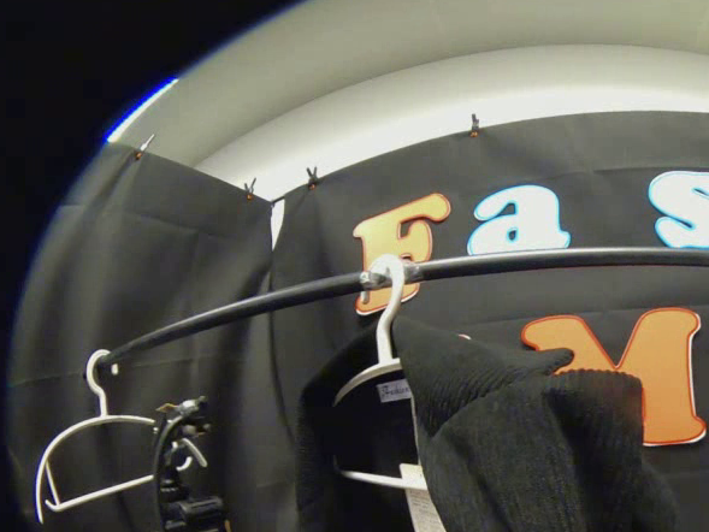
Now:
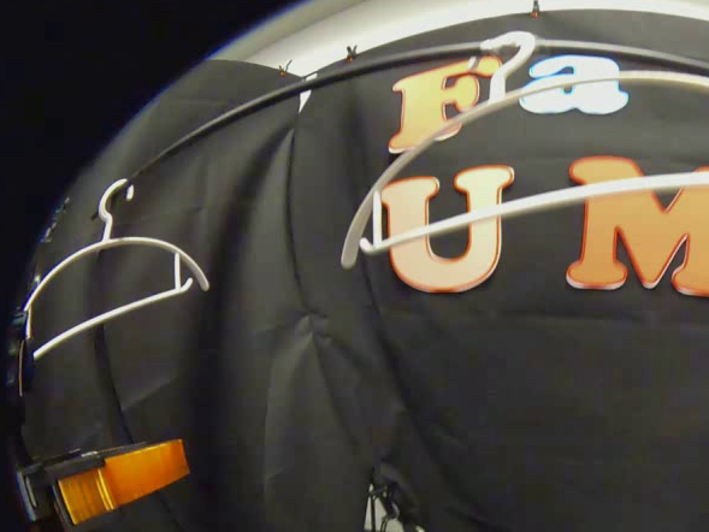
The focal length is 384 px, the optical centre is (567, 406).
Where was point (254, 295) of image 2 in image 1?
[250, 451]
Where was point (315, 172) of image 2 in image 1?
[293, 333]
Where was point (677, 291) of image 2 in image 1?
[642, 445]
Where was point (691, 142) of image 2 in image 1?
[635, 283]
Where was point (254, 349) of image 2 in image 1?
[256, 502]
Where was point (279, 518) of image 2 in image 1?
out of view
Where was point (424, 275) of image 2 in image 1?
hidden
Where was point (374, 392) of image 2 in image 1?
out of view
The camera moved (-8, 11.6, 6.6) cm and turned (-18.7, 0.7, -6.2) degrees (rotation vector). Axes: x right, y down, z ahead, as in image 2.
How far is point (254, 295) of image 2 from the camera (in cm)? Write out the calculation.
Match in image 1: (250, 451)
Lens distortion: too large to triangulate
Depth by eye: about 72.2 cm
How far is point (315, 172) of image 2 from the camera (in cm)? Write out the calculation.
Match in image 1: (293, 333)
Lens distortion: too large to triangulate
Depth by eye: about 65.5 cm
